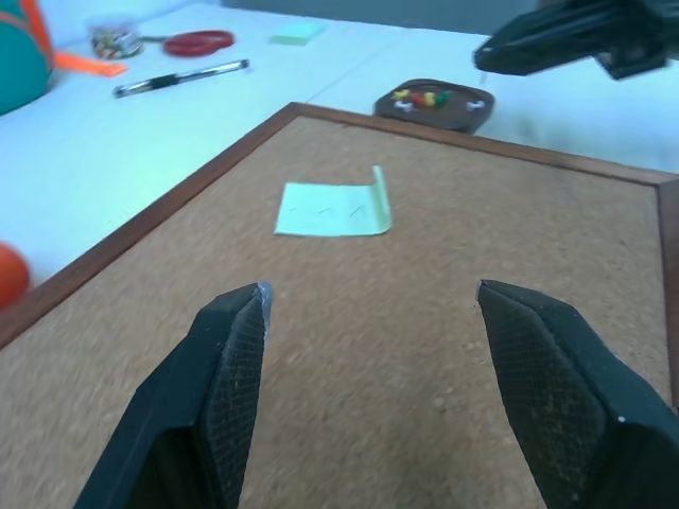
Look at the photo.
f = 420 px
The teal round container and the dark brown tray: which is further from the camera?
The teal round container
